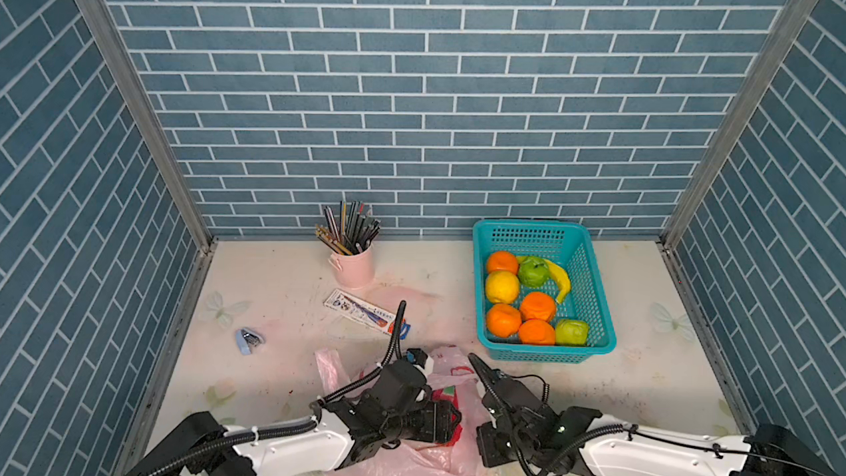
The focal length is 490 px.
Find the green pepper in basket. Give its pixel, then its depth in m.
(534, 269), 1.097 m
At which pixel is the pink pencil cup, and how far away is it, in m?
(352, 271), 1.081 m
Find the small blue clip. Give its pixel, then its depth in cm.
(246, 338), 102.5 cm
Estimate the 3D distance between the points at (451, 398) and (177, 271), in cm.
72.9
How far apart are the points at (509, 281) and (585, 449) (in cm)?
51.1
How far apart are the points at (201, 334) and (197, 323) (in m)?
0.04
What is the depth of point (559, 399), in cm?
96.0
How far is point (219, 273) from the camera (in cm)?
116.7
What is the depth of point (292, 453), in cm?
53.4
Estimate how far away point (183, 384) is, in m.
0.98
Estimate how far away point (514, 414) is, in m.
0.66
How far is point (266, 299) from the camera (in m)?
1.11
